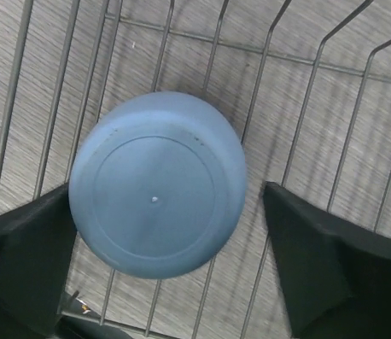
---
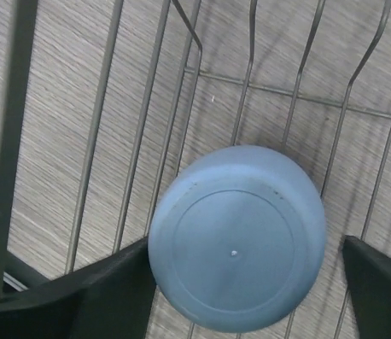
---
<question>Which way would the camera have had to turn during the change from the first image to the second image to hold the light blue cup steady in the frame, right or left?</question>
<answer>right</answer>
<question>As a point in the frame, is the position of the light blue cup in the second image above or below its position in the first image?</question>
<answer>below</answer>
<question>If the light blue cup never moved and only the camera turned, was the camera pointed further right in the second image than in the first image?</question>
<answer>no</answer>
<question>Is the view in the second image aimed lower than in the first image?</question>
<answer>no</answer>
